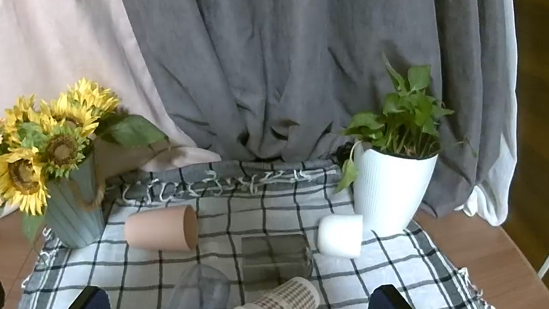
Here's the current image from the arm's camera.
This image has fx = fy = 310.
(1) In a copy of this image mirrored left-to-right, is the pink cup at (163,228) to the right or left of the sunflower vase?
Solution: Left.
(2) If the frame were rotated by two half-turns, where would the sunflower vase sit relative to the small white cup at (340,235), right or left?
Solution: Left.
(3) If the small white cup at (340,235) and the pink cup at (163,228) traded places, would the small white cup at (340,235) then be on the left or right of the pink cup at (163,228) in the photo?
Solution: Left.
(4) If the goal is to get the white plant pot at (392,189) farther from the photo's vertical midline, should I tap its right or left side?
Solution: Left.
